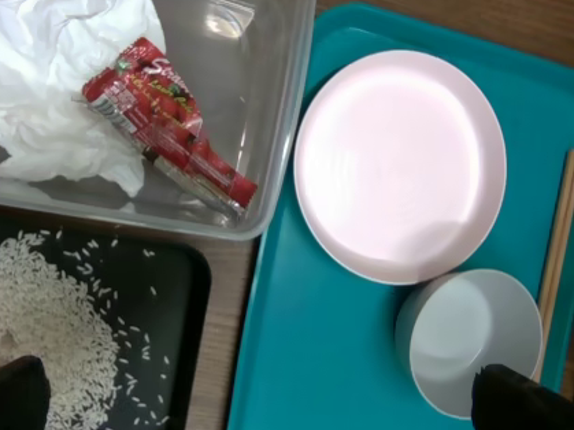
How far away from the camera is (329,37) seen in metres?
0.365

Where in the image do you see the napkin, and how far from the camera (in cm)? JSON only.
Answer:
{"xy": [29, 71], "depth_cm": 28.4}

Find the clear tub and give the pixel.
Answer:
(276, 140)

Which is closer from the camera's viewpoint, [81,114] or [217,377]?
[81,114]

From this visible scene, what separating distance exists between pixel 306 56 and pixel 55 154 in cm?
17.9

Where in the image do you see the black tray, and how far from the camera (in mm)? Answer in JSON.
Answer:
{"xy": [166, 334], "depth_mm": 337}

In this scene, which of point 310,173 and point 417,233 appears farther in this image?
point 417,233

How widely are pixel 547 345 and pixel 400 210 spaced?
19.9 centimetres

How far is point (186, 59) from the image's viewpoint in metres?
0.333

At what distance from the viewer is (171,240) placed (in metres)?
0.338

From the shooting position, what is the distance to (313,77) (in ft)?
1.189

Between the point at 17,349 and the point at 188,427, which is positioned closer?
the point at 17,349

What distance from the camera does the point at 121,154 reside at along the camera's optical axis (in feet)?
1.006

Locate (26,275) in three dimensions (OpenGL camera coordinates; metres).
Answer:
(-0.188, -0.044, -0.309)

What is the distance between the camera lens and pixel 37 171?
0.292 metres

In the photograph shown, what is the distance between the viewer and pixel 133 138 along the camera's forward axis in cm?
28.4

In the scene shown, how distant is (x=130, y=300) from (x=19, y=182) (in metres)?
0.114

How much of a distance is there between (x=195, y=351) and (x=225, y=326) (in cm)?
3.0

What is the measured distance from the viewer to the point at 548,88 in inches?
16.63

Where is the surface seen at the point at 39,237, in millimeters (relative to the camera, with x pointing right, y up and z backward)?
(-179, -16, -310)
